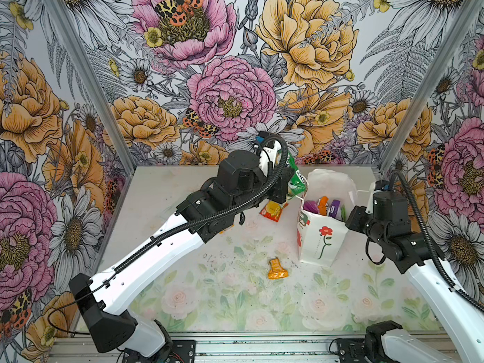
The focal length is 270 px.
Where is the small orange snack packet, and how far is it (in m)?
(276, 272), 0.899 m
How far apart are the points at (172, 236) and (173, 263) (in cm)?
6.1
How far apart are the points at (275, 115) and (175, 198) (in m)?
0.535
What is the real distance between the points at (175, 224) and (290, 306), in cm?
56.6
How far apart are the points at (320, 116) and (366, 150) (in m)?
0.317
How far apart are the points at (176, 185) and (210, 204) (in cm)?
71.1
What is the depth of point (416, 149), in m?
1.053
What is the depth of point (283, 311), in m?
0.835
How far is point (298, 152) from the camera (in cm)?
121.7
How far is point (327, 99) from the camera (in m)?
1.017
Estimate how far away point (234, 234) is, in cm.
102.0
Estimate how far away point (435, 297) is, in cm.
47.1
